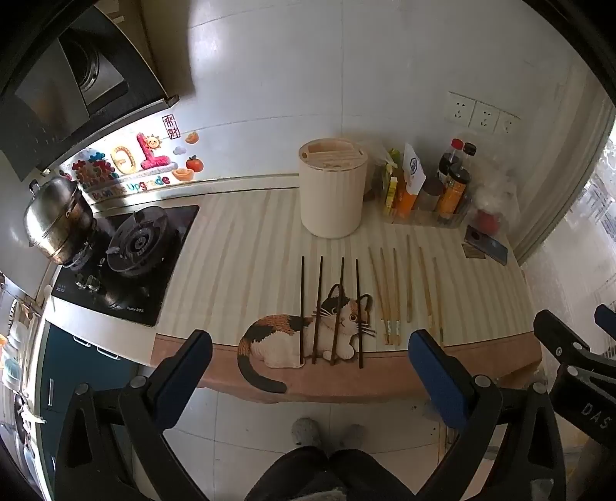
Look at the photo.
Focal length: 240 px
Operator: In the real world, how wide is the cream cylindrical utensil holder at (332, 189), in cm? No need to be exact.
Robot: 13
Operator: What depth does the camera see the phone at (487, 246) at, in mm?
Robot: 523
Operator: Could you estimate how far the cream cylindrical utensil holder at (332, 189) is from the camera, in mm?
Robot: 429
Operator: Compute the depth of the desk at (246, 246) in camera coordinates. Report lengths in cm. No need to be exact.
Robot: 55
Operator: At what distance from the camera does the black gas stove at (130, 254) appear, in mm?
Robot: 507
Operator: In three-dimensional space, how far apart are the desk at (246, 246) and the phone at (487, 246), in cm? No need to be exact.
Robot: 64
